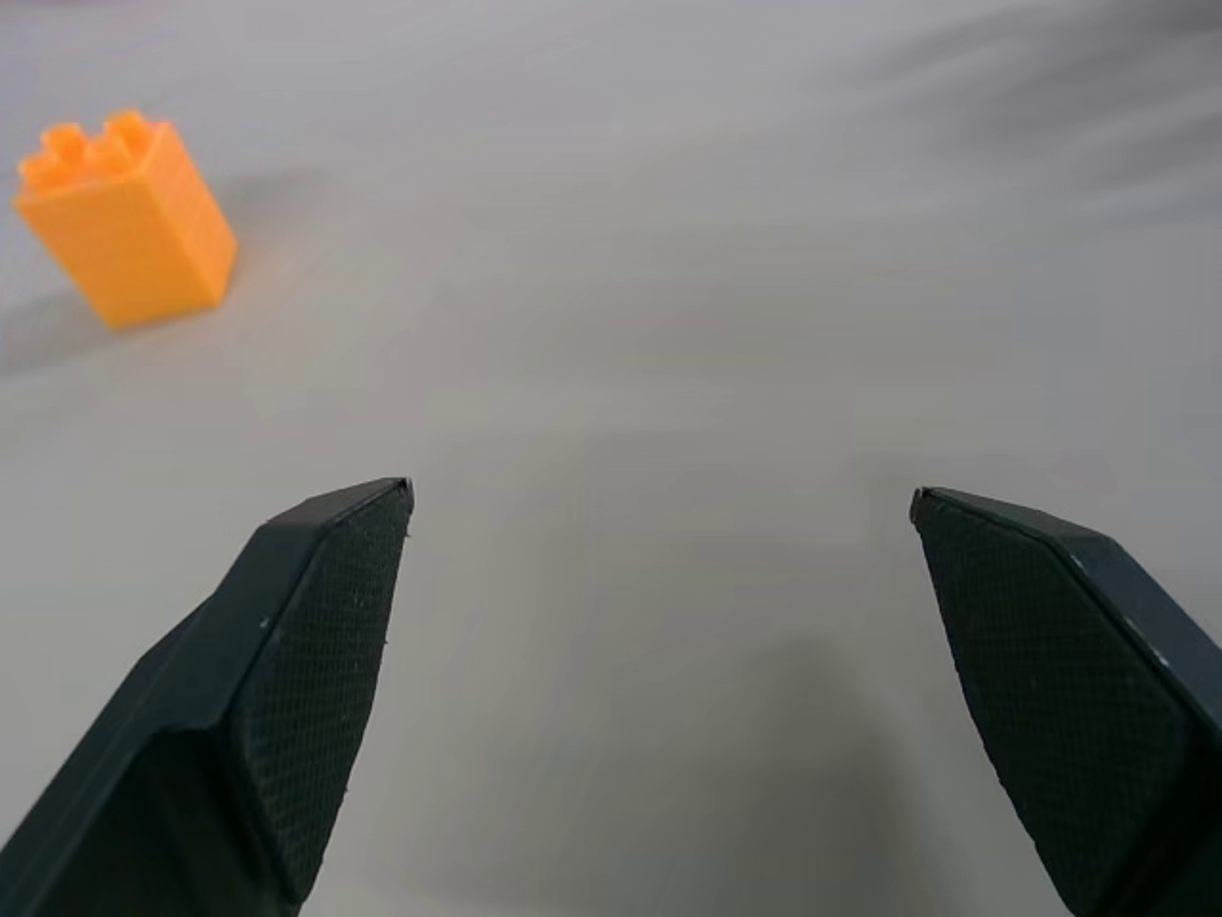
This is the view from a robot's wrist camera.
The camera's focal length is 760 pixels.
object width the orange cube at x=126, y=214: 45 millimeters
